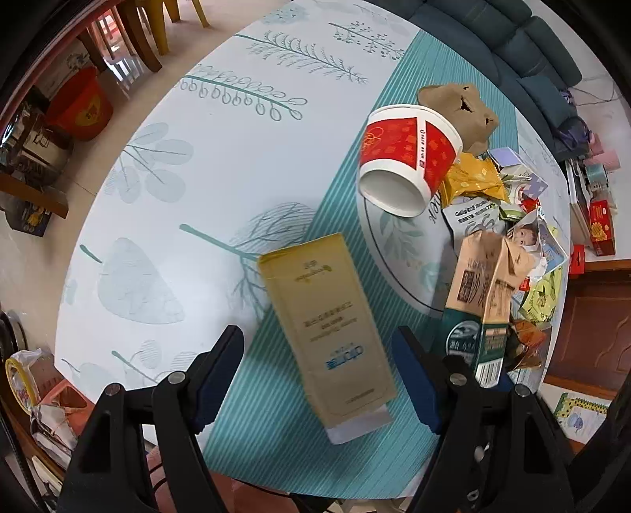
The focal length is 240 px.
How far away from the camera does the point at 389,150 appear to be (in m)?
0.14

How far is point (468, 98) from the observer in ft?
0.56

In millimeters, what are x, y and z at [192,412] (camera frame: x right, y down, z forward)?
(-40, 47, 61)

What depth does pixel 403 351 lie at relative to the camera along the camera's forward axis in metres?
0.10

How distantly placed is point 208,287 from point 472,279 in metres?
0.17

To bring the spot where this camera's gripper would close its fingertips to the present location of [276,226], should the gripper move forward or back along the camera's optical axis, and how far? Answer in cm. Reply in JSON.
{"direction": "forward", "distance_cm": 3.6}

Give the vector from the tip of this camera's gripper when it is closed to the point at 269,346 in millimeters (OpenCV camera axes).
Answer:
(-32, 21, 31)

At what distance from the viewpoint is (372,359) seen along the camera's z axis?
0.430 feet

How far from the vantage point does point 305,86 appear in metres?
0.18

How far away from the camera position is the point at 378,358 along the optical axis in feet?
0.43

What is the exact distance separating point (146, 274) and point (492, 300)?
0.23 metres

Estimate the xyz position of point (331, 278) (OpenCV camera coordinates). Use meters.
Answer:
(0.009, 0.006, 0.130)

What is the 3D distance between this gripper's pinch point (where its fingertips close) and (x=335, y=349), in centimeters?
1.5

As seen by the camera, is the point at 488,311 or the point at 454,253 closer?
the point at 488,311

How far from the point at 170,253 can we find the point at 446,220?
9.12 inches

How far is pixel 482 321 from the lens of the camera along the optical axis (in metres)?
0.11

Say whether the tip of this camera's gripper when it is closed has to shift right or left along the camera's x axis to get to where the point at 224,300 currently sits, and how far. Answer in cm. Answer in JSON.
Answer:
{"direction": "left", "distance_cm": 6.1}

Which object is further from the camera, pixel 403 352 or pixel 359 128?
pixel 359 128

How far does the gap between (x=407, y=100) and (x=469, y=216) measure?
0.14m

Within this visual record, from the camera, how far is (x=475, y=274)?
0.12 meters

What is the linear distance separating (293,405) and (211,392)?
10.8 cm

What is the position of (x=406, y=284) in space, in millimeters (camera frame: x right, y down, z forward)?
(74, 14, 185)

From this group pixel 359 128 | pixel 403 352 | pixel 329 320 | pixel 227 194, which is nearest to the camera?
pixel 403 352

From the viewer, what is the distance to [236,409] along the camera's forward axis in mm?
153

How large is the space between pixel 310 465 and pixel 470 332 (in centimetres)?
17.3

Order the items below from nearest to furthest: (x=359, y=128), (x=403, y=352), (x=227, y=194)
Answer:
(x=403, y=352) < (x=227, y=194) < (x=359, y=128)
